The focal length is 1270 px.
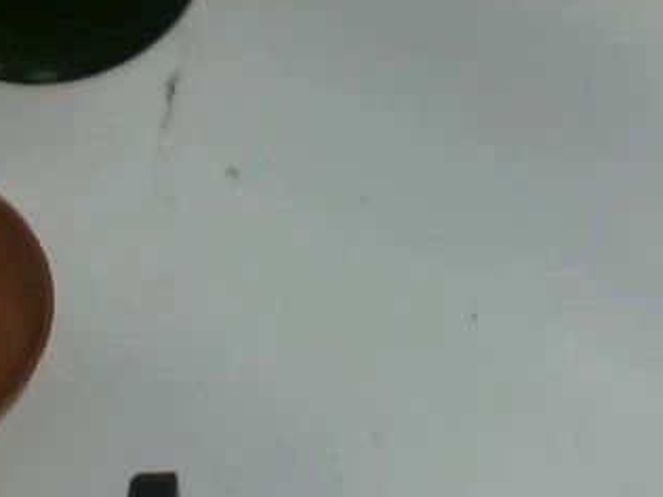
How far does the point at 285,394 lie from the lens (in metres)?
0.538

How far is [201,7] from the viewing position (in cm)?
68.5

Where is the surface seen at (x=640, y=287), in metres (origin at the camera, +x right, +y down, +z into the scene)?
(0.149, 0.019, 0.630)

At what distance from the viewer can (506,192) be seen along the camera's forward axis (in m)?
0.650

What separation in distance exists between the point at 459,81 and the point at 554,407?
20.7 centimetres

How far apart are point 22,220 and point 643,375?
0.289 meters

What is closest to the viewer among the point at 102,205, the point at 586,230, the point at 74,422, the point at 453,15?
the point at 74,422

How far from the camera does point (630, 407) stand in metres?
0.580

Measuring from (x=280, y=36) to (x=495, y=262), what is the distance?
17.4 centimetres

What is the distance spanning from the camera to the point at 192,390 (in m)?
0.528

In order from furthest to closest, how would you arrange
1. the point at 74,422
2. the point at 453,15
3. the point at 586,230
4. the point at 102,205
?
the point at 453,15 → the point at 586,230 → the point at 102,205 → the point at 74,422

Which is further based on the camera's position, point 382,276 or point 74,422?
point 382,276

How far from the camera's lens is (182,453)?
0.508m

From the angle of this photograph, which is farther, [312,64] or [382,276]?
[312,64]

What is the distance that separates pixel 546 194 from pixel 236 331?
0.192 m

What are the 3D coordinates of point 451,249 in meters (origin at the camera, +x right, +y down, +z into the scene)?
(0.057, 0.001, 0.616)

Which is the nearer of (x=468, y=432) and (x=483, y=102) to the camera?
(x=468, y=432)

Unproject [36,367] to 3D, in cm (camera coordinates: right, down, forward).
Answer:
(-12.1, 4.9, 51.6)

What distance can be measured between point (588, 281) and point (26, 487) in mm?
289

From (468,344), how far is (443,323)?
0.015 metres

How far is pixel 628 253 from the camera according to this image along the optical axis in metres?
0.642

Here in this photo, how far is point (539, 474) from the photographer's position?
544 millimetres

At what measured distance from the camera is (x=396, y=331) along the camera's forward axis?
22.64 inches
